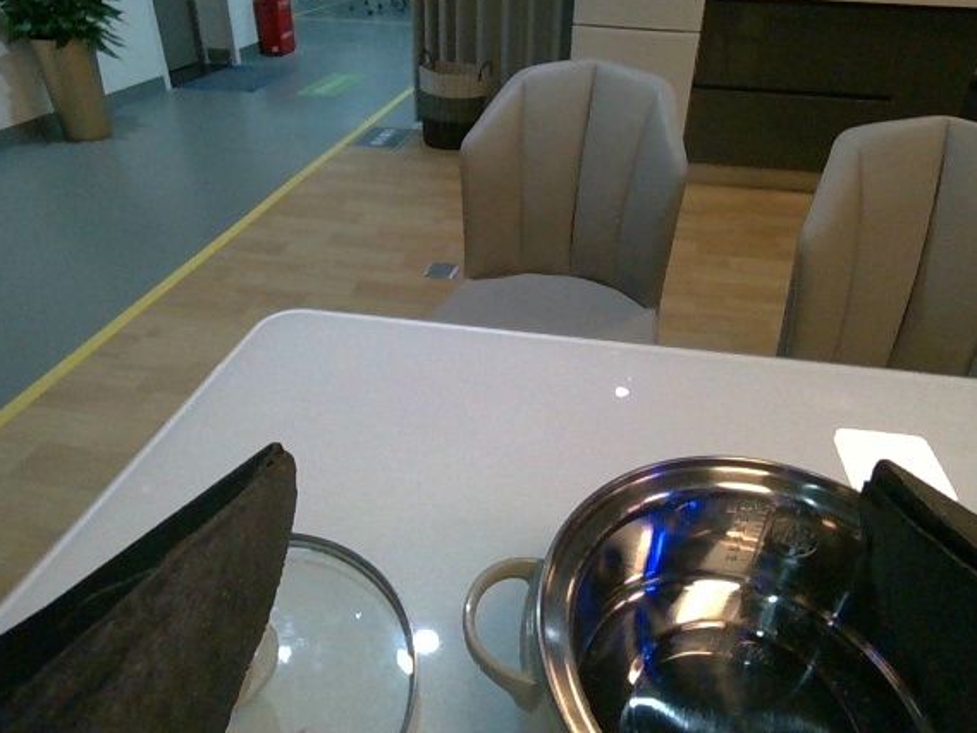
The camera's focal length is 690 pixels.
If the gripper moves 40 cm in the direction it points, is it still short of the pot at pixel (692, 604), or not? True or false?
False.
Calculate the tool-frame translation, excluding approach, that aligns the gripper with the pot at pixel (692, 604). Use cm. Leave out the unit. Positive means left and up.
(-10.3, -29.0)
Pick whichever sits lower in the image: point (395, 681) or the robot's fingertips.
Point (395, 681).
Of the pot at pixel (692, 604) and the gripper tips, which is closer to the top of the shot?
The gripper tips.
